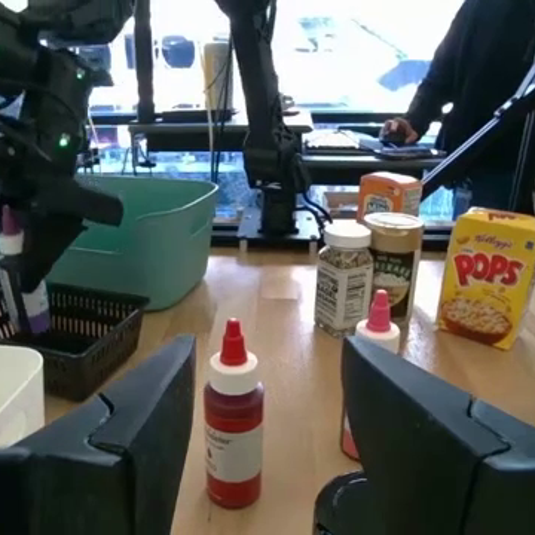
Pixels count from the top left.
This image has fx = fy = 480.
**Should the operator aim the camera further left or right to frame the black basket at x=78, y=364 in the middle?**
left

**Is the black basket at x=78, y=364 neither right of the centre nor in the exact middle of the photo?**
yes

